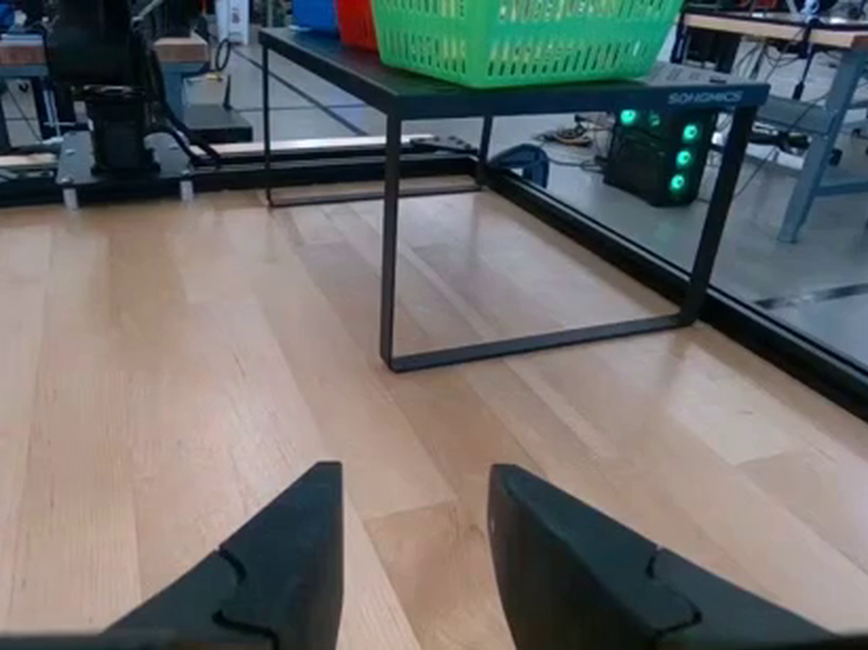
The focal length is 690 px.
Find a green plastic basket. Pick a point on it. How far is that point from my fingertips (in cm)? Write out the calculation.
Where the fingertips would meet: at (427, 494), depth ~ 10.9 cm
Green plastic basket: at (482, 43), depth ~ 32.0 cm
Ahead = object depth - fingertip depth = 32.0 - 10.9 = 21.1 cm
Right of the fingertips ~ 4.7 cm
Down from the fingertips ~ -17.5 cm
Total distance = sqrt(ahead**2 + right**2 + down**2) = sqrt(21.1**2 + 4.7**2 + (-17.5)**2) = 27.8 cm
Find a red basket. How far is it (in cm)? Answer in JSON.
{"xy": [355, 30], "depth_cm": 46.6}
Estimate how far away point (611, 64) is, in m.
0.363
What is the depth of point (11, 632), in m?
0.246
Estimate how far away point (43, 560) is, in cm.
27.4
